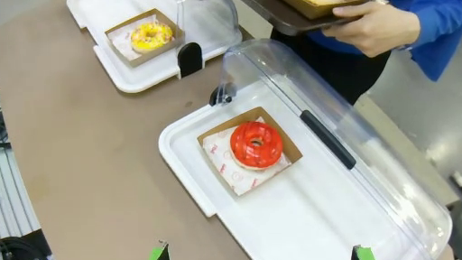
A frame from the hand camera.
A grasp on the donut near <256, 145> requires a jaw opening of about 4 inches.
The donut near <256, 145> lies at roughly 22 inches from the camera.
